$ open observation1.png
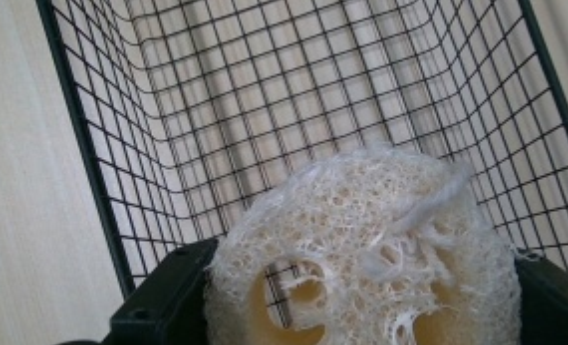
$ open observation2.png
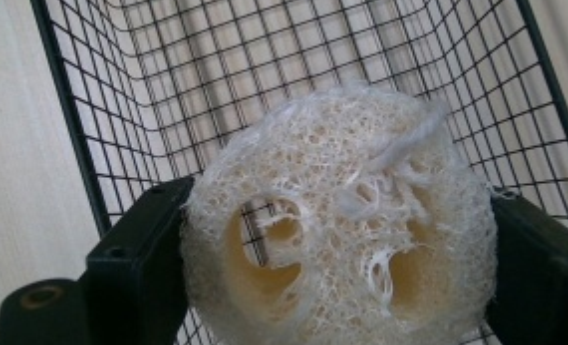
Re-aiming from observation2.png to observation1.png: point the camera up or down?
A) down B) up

B

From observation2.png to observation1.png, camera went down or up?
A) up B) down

A

